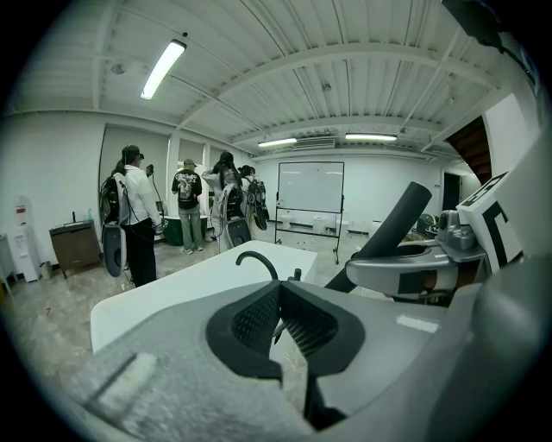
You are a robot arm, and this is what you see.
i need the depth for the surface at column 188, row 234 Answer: 200.8cm
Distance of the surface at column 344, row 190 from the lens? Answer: 359.3cm
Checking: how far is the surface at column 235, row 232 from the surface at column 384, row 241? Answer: 154.2cm
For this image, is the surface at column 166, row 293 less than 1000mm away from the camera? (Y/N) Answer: Y
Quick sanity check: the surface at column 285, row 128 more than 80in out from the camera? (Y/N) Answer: Y
